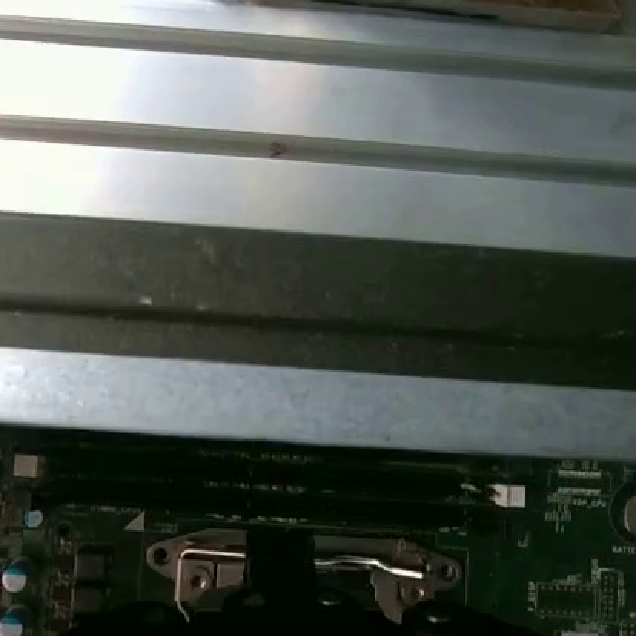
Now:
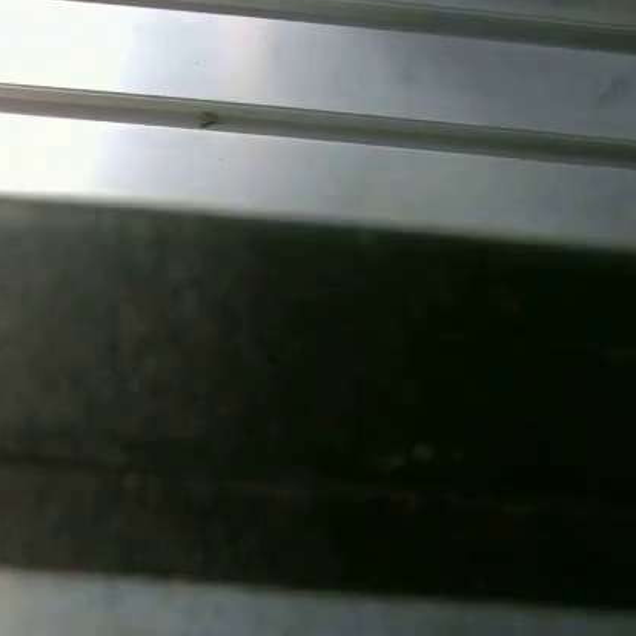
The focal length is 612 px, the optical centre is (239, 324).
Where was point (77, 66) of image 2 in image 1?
[165, 106]
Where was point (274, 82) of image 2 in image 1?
[336, 117]
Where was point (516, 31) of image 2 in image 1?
[539, 73]
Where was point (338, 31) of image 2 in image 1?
[387, 74]
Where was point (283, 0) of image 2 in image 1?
[339, 48]
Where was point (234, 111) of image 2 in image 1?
[299, 143]
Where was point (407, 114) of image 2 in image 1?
[448, 144]
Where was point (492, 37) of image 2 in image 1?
[518, 78]
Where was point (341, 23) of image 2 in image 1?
[389, 67]
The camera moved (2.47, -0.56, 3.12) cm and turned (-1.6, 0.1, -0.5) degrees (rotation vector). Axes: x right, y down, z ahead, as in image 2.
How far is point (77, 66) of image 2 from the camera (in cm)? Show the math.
In image 1: (165, 106)
Lens distortion: small
Without the rotation = (165, 106) rotated by (1.6, -0.1, 0.5) degrees = (165, 86)
Parallax in x = 165 - 77 = 88 px
Pixels from centre = 165 - 239 = -74 px
Depth = (focal length * move right - pixels from centre * move ahead) / parallax = (612 * 2.47 - (-74) * 3.12) / 88 = (1511.64 - (-230.88)) / 88 = 1742.52 / 88 = 19.8 cm
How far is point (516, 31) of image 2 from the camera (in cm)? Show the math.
In image 1: (539, 73)
Lens distortion: small
Without the rotation = (539, 73) rotated by (1.6, -0.1, 0.5) degrees = (544, 56)
Parallax in x = 544 - 516 = 28 px
Pixels from centre = 544 - 239 = 305 px
Depth = (focal length * move right - pixels from centre * move ahead) / parallax = (612 * 2.47 - 305 * 3.12) / 28 = (1511.64 - 951.6) / 28 = 560.04 / 28 = 20.0 cm
